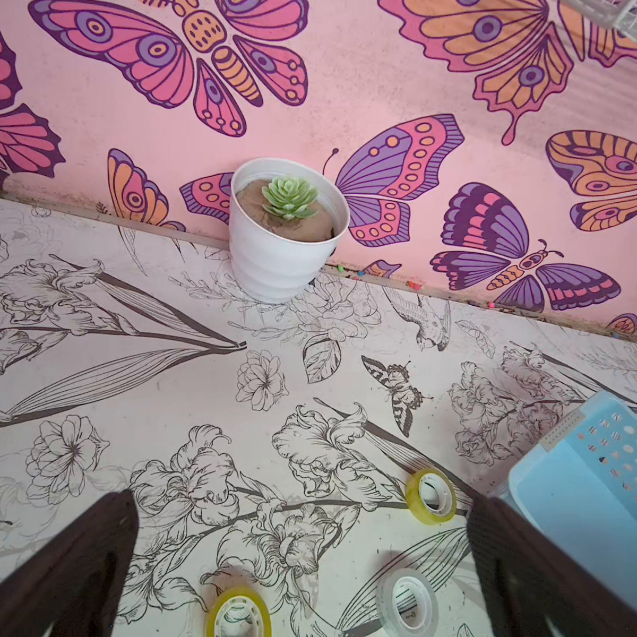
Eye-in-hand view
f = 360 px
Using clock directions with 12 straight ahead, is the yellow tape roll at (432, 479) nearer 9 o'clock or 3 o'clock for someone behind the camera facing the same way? 3 o'clock
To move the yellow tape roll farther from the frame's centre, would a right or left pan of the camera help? Left
